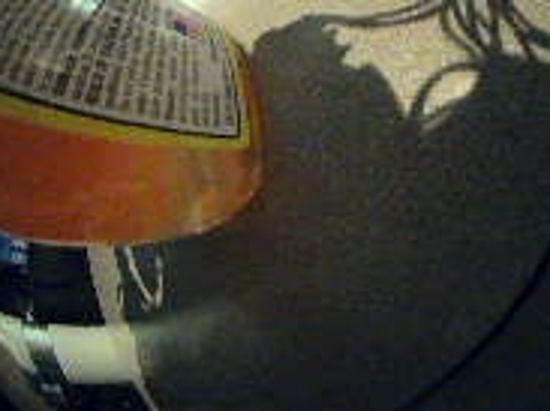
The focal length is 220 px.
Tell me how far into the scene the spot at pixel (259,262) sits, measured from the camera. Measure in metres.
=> 0.063 m
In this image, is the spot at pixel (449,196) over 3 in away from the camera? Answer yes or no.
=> No
